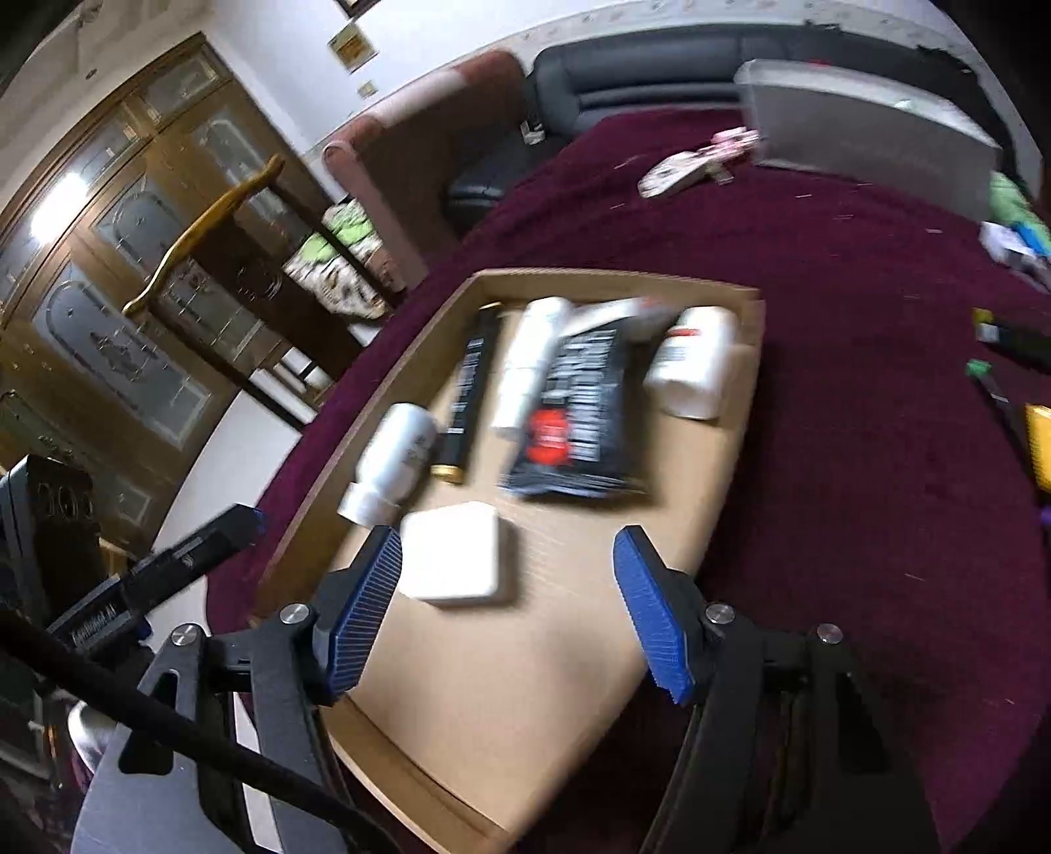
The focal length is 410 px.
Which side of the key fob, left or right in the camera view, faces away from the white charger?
Right.
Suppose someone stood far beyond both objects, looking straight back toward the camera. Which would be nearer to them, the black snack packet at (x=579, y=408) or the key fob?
The key fob.
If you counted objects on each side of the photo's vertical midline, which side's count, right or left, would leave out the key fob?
Left.
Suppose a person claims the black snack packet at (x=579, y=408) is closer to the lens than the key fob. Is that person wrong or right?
Right.
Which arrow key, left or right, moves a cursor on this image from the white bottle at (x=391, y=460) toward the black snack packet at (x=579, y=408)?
Right.
